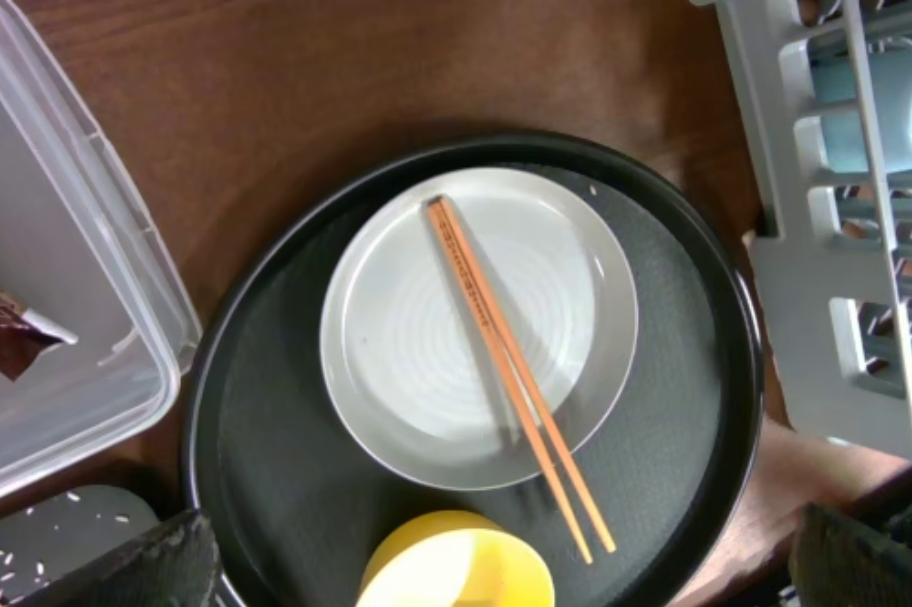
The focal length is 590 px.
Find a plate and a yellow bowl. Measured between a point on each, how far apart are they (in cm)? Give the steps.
Plate: at (413, 383), depth: about 34.6 cm
Yellow bowl: at (458, 584), depth: about 38.6 cm
Difference across the image: about 13.7 cm
Depth difference = 38.6 - 34.6 = 4.0 cm
Total distance = sqrt(difference across the image^2 + depth difference^2) = sqrt(13.7^2 + 4.0^2) = 14.3 cm
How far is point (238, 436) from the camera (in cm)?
32.4
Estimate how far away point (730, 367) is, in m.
0.414
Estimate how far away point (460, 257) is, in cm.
33.4
